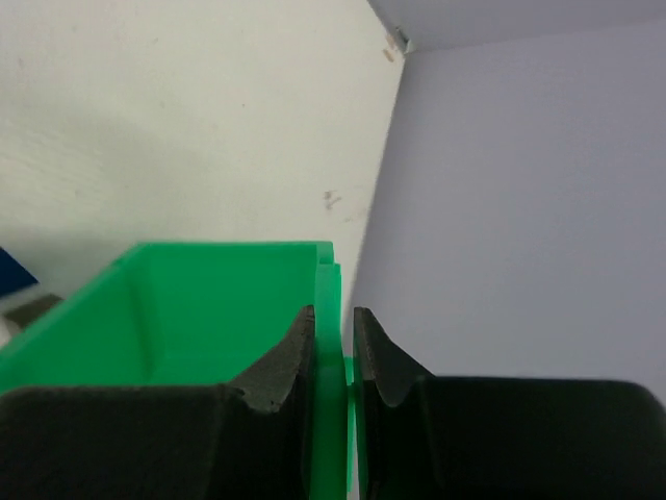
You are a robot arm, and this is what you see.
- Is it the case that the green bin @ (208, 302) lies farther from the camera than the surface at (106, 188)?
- no
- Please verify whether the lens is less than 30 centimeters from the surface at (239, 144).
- no
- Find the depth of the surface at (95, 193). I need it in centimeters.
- Its depth is about 27.2 centimeters.
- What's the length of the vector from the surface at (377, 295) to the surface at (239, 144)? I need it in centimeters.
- I get 31.4 centimeters.
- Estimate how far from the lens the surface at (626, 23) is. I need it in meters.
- Around 0.500 meters.
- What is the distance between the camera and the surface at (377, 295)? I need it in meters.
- Maybe 0.599 meters.
